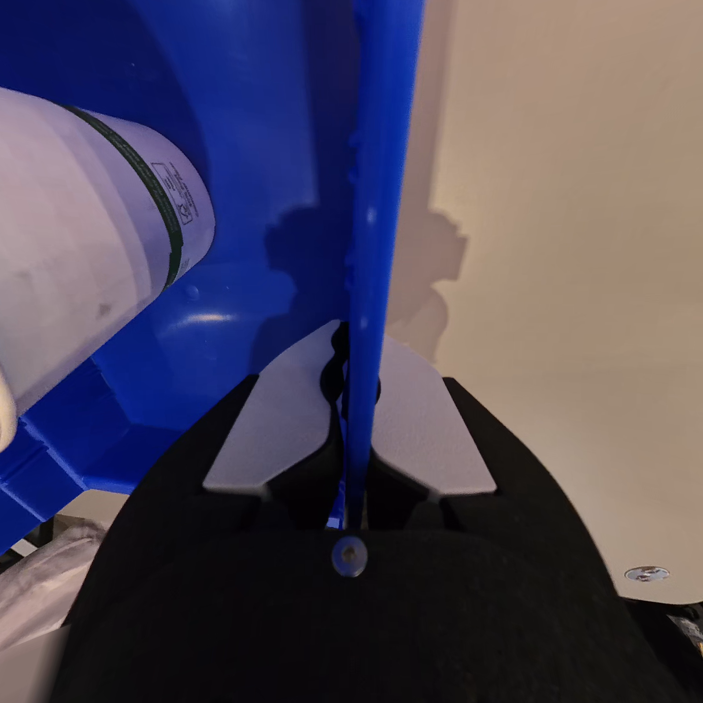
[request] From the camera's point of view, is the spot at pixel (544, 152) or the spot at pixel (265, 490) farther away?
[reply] The spot at pixel (544, 152)
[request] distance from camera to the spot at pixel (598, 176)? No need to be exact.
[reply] About 12 centimetres
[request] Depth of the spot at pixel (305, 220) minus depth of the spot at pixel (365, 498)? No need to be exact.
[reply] About 5 centimetres
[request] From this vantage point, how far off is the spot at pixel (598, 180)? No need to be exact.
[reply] About 12 centimetres
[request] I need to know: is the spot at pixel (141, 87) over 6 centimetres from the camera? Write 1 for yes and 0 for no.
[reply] 1
